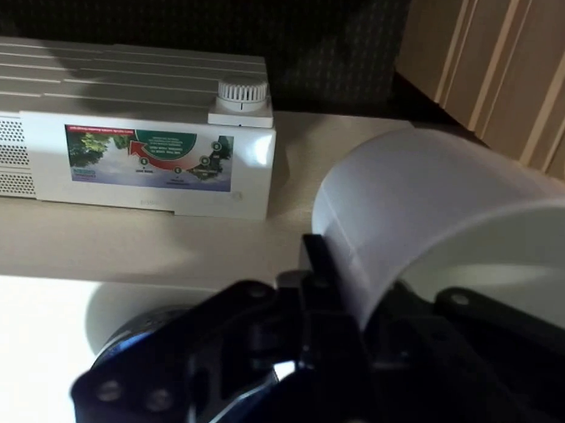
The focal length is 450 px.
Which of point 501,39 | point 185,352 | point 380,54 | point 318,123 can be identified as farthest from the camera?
point 380,54

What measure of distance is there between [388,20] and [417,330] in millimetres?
1089

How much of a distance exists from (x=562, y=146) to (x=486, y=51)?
0.240m

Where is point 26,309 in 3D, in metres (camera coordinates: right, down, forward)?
(-0.259, 0.100, 0.436)

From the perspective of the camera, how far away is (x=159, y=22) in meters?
1.020

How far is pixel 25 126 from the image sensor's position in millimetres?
504

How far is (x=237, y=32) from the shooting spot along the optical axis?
1.045m

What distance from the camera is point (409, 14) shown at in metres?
1.028

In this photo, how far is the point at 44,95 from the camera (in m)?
0.552

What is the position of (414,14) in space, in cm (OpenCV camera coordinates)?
(28.5, -43.1, 99.7)

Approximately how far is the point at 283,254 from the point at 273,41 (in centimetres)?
69.8

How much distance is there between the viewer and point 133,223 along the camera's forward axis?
0.536m

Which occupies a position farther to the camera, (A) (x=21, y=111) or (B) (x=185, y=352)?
(A) (x=21, y=111)

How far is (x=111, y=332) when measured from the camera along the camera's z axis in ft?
1.501

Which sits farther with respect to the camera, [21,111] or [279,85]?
[279,85]

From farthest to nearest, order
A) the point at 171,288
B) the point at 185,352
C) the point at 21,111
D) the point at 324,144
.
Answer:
the point at 324,144 → the point at 21,111 → the point at 171,288 → the point at 185,352

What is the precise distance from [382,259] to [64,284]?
1.271 feet

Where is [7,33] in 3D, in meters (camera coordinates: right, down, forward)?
(-0.647, -0.420, 1.015)

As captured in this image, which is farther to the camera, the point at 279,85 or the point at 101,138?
the point at 279,85

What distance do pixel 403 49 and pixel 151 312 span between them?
34.23 inches

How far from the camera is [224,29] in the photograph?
3.411ft

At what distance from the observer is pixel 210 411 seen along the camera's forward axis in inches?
4.16

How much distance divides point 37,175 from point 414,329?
1.819 feet
